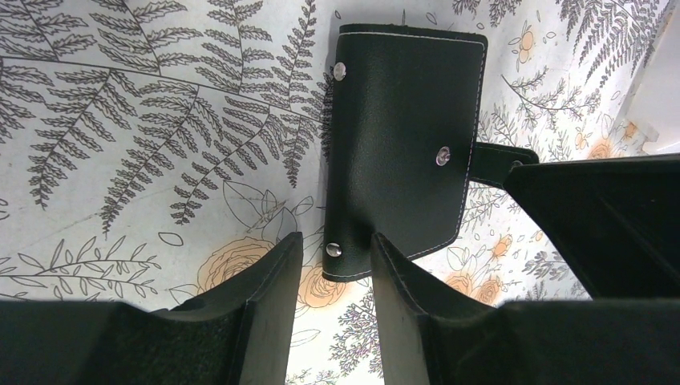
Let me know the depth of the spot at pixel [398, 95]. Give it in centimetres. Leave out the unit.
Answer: 13.5
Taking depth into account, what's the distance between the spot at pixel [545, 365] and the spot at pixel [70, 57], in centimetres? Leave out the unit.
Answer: 12.4
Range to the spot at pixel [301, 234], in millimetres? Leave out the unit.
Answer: 146
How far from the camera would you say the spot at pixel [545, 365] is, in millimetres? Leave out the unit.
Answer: 31
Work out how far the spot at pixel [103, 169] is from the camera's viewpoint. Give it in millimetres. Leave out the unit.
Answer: 106
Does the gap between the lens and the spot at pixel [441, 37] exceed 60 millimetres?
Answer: Yep.
